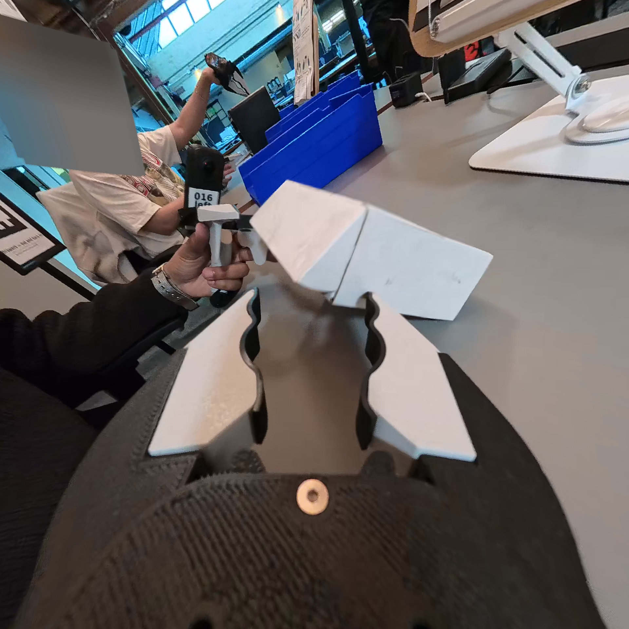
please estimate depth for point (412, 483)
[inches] 2.0
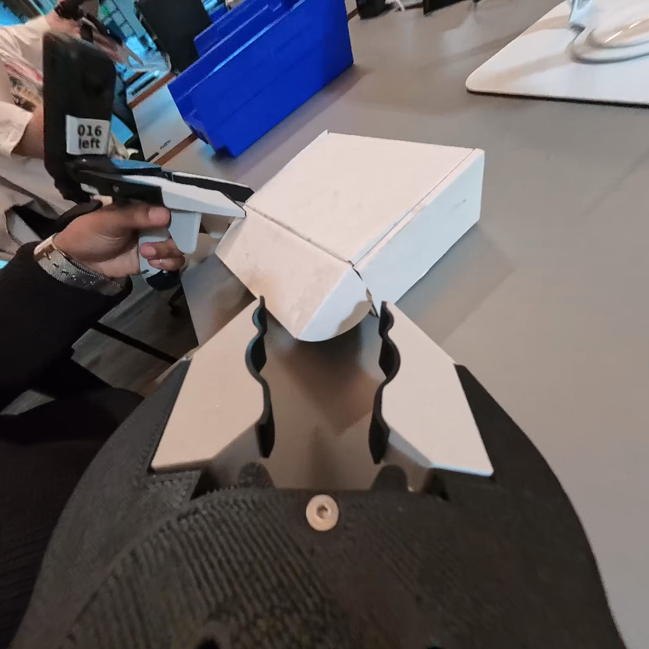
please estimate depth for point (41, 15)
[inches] 133.6
